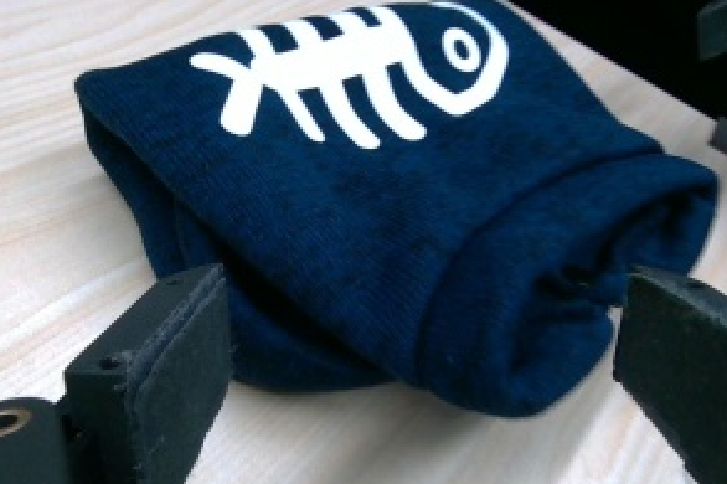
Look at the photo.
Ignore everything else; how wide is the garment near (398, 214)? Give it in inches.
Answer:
8.0
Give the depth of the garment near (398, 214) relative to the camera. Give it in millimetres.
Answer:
156
